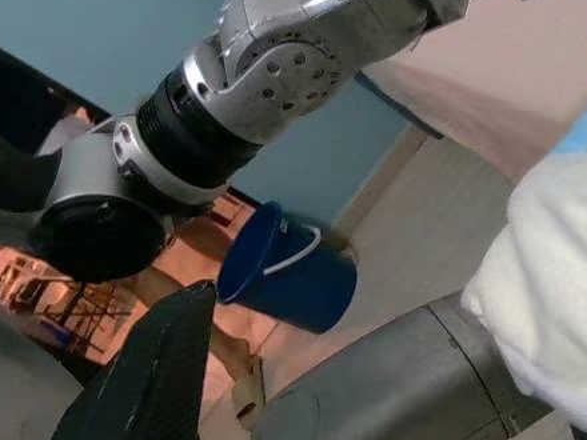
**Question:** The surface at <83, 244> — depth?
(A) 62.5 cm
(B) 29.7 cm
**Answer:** B

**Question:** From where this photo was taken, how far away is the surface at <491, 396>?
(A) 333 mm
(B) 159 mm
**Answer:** A

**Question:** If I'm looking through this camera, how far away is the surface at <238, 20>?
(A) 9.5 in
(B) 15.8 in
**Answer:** A

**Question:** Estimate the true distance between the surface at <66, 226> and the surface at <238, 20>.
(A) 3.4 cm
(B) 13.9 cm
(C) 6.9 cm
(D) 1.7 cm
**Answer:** B

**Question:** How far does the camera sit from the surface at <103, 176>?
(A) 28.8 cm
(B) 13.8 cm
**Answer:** A

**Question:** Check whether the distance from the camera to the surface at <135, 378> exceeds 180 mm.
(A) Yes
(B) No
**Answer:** B

